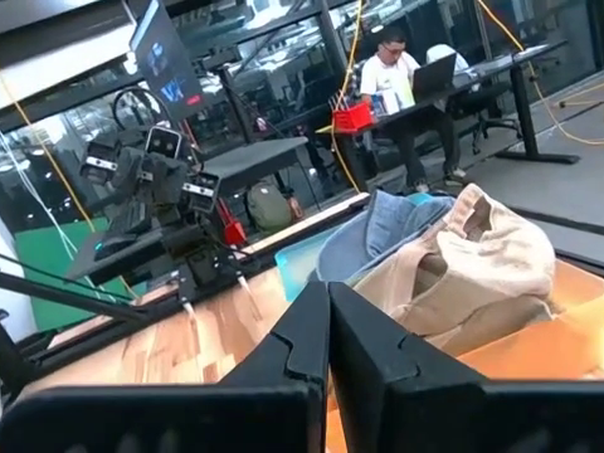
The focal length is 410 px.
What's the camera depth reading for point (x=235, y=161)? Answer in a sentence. The distance from the camera to point (x=235, y=161) comes out to 1.36 metres.
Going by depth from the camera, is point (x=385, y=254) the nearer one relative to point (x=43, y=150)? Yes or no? yes
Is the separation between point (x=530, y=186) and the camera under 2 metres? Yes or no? no
